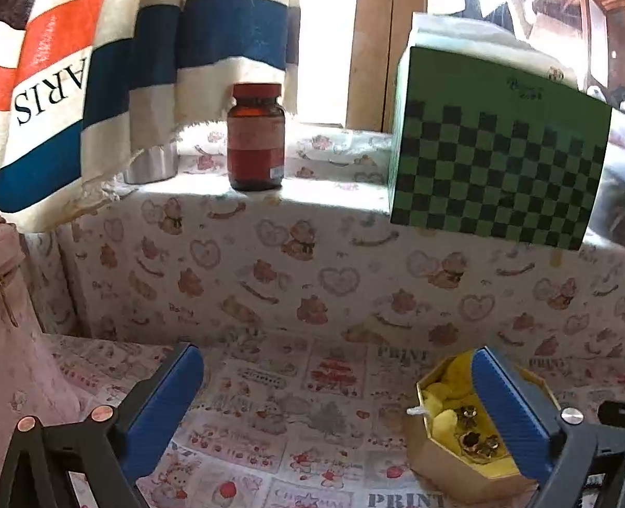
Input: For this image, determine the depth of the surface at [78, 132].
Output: 26.6 centimeters.
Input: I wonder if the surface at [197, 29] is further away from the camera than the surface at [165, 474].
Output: Yes.
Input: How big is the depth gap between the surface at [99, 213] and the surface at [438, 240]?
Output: 6.0 centimeters.
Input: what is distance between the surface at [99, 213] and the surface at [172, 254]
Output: 11.4 centimeters.
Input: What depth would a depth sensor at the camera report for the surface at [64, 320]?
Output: 36.6 centimeters.
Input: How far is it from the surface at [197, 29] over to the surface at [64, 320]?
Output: 43.1 centimeters.
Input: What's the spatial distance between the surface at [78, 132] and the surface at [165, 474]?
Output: 34.2 centimeters.
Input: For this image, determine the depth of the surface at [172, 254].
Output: 31.0 centimeters.
